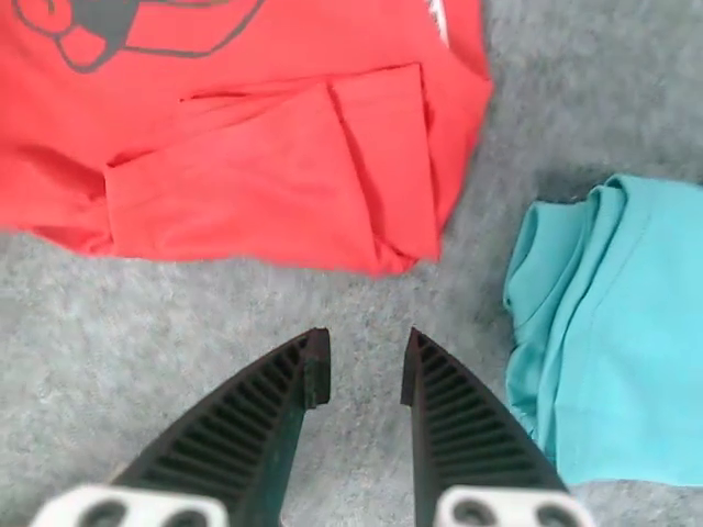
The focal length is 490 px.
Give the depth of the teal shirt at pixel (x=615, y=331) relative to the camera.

22.4 centimeters

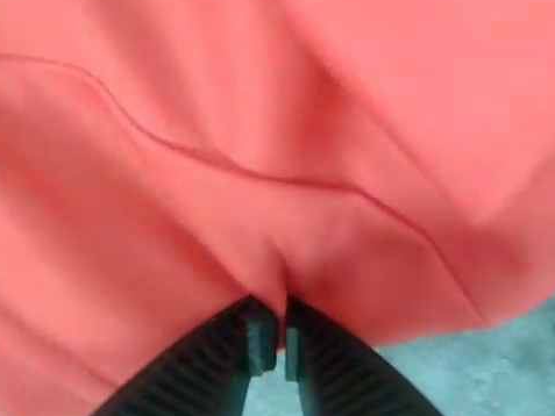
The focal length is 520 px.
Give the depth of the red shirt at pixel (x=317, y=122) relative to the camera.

10.1 centimeters

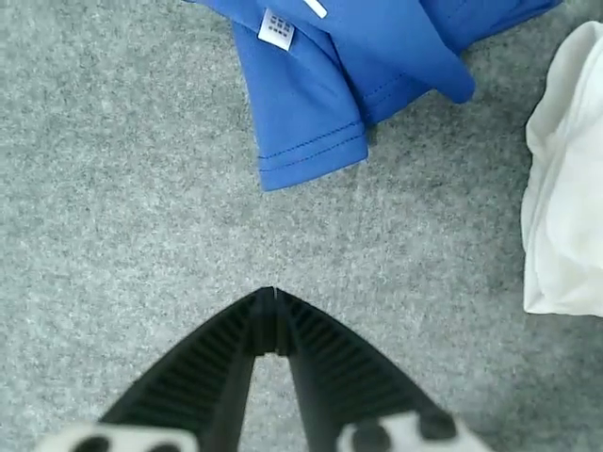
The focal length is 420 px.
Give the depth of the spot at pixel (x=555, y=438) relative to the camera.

24.4 centimeters

